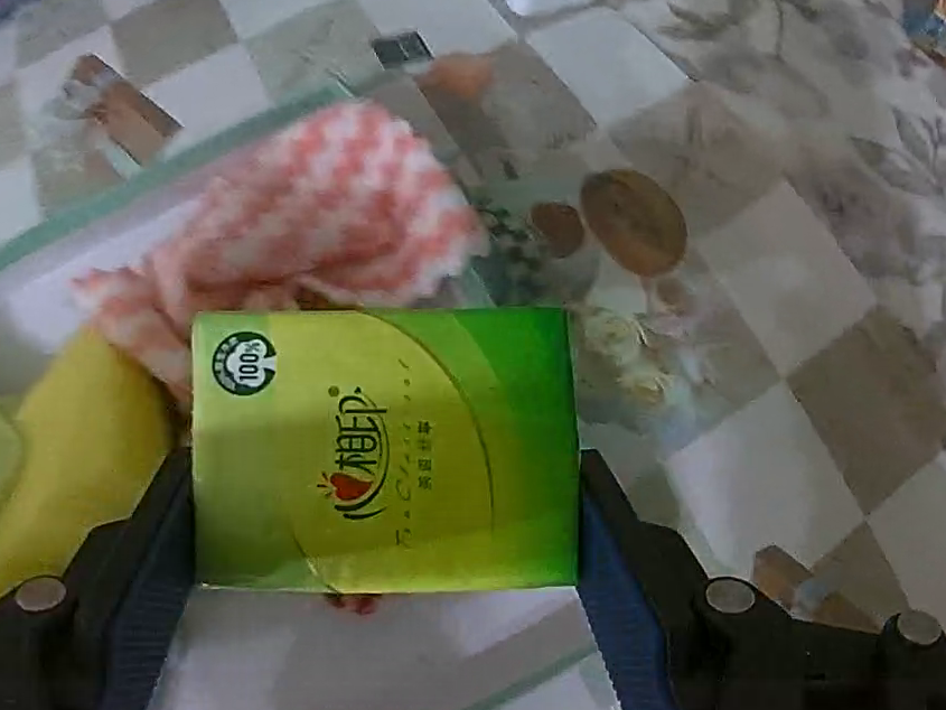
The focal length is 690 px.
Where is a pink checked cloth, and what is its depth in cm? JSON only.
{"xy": [342, 208], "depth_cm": 25.0}
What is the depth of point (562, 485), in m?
0.103
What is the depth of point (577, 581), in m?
0.101
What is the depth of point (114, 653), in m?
0.071
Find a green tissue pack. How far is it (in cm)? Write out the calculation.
Pixel: (361, 450)
Edges: (192, 454), (576, 448)
Apparent span = sqrt((576 - 192)^2 + (454 - 448)^2) = 384 px
Physical span: about 6.2 cm
Distance = focal length * physical span / apparent span = 690 * 6.2 / 384 = 11.1 cm
